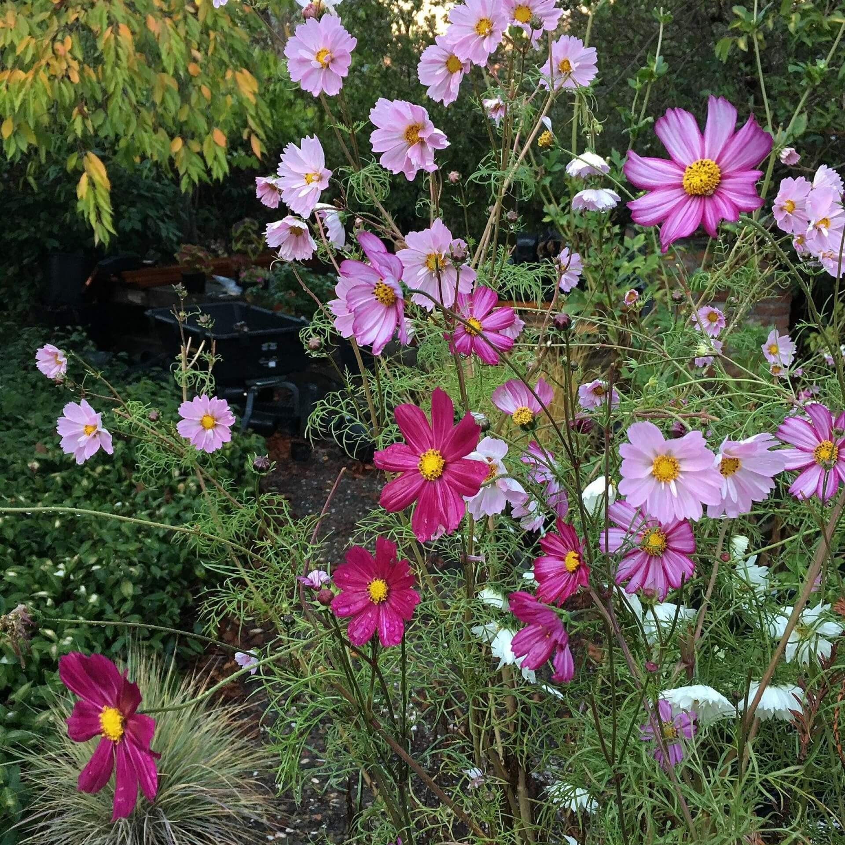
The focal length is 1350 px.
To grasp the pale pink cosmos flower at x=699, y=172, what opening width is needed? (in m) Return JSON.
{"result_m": 0.08}
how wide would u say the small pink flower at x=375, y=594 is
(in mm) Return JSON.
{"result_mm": 60}
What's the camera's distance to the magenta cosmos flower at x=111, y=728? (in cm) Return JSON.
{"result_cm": 70}
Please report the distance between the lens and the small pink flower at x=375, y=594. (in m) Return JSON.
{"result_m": 0.75}
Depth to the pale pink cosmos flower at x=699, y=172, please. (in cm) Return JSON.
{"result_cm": 69}
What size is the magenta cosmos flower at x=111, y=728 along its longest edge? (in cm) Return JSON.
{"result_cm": 8}
